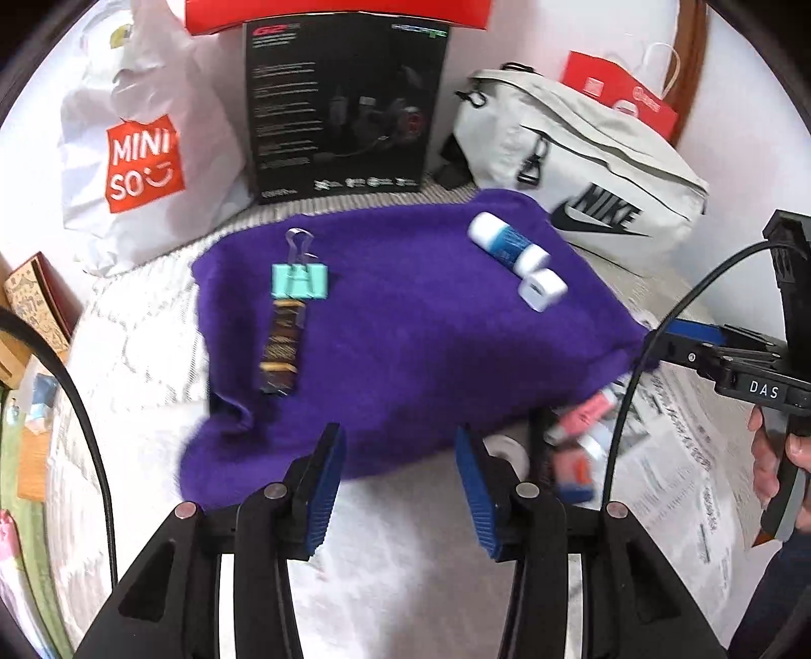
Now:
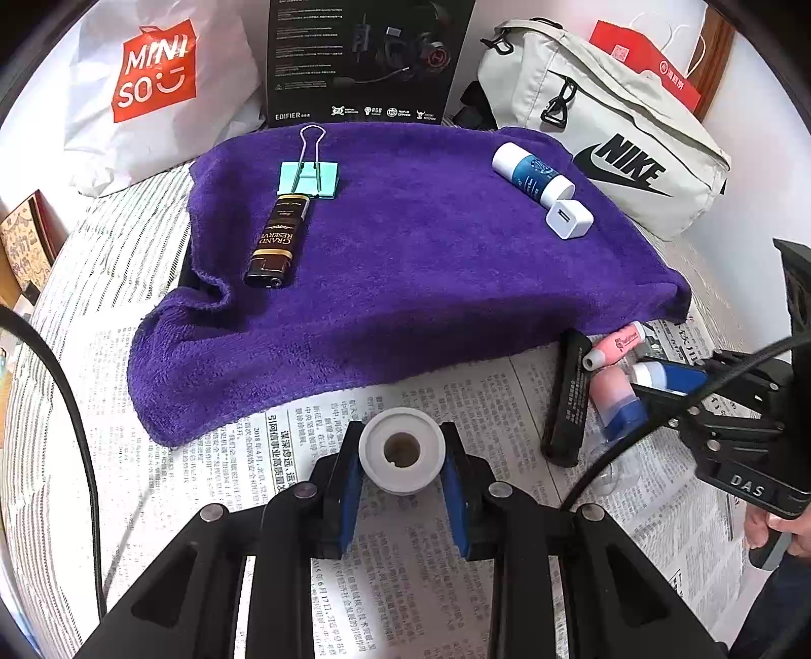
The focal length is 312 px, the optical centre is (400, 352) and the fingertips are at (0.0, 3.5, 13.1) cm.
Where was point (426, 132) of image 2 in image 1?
[406, 213]
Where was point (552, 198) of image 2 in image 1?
[526, 271]
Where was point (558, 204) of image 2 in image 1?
[531, 278]
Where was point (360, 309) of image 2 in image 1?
[357, 418]
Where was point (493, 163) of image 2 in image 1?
[470, 235]
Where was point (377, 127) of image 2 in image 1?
[360, 213]
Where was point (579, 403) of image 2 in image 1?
[546, 476]
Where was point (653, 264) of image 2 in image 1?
[624, 327]
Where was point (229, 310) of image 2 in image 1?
[251, 429]
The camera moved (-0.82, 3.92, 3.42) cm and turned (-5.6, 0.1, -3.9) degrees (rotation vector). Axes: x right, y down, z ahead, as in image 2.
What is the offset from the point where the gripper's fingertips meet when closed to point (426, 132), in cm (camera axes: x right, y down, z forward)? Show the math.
In image 1: (406, 213)
Lens distortion: too large to triangulate
Estimated depth ≈ 22.6 cm
Right of the camera ≈ 2.3 cm
Down from the camera ≈ -19.5 cm
From the fingertips = (right, down, depth) - fingertips = (2.3, -19.5, 22.6) - (0.0, 3.5, 13.1) = (2.3, -23.0, 9.5) cm
Would closing now pinch that exact spot? no
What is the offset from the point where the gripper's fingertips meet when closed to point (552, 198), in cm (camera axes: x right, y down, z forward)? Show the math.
In image 1: (526, 271)
Lens distortion: too large to triangulate
Estimated depth ≈ 21.7 cm
Right of the camera ≈ 12.9 cm
Down from the camera ≈ -13.0 cm
From the fingertips = (right, down, depth) - fingertips = (12.9, -13.0, 21.7) - (0.0, 3.5, 13.1) = (12.9, -16.5, 8.6) cm
Would closing now pinch that exact spot? no
